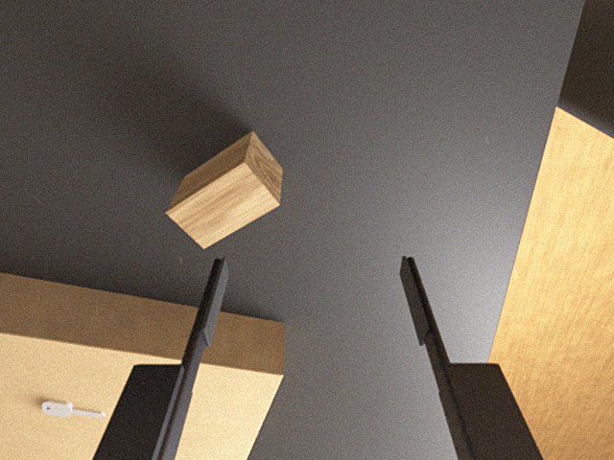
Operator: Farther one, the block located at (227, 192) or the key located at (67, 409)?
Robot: The key lies farther out.
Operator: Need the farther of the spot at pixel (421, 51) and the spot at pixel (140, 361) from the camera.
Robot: The spot at pixel (140, 361).
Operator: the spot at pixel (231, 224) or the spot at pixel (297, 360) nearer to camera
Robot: Going with the spot at pixel (231, 224).
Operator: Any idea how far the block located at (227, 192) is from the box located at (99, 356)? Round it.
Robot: They're about 7 inches apart.
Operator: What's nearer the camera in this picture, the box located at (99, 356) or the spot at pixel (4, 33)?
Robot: That's the spot at pixel (4, 33).
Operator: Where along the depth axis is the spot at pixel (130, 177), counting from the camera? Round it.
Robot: That's 9 inches.
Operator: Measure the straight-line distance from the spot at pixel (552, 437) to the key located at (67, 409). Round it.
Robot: I'd say 99 inches.
